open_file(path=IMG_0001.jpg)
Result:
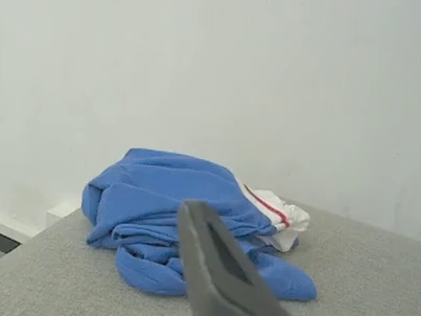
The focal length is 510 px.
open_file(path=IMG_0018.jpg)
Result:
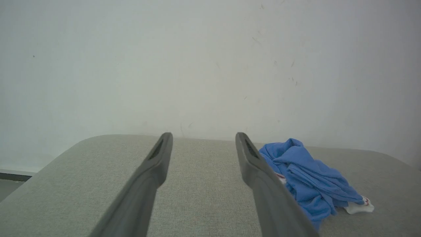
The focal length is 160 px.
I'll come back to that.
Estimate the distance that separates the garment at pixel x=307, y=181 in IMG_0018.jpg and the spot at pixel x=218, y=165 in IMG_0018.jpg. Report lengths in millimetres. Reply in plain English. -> approx 183 millimetres
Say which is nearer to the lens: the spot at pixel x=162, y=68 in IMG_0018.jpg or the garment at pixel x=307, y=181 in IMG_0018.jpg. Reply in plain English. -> The nearer one is the garment at pixel x=307, y=181 in IMG_0018.jpg.
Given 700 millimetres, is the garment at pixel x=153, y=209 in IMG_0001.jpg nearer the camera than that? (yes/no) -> yes
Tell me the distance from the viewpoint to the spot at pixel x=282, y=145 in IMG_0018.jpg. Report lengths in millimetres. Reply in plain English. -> Maybe 335 millimetres.
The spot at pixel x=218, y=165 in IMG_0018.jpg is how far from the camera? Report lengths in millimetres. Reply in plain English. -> The depth is 378 millimetres.
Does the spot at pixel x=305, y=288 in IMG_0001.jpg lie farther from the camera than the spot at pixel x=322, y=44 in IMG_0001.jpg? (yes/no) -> no
